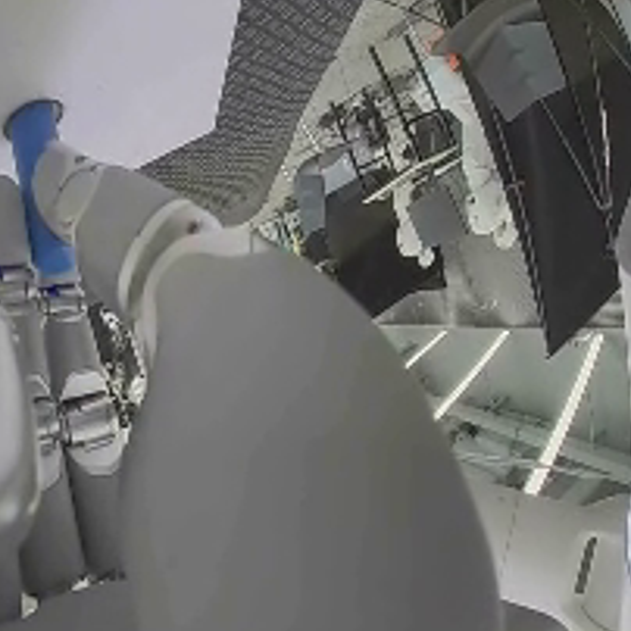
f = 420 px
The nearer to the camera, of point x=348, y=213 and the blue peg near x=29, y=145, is the blue peg near x=29, y=145.
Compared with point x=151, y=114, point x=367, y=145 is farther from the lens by 2.190 metres.
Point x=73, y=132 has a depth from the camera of 0.134 metres.
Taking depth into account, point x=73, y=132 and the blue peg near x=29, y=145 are 0.042 metres apart.
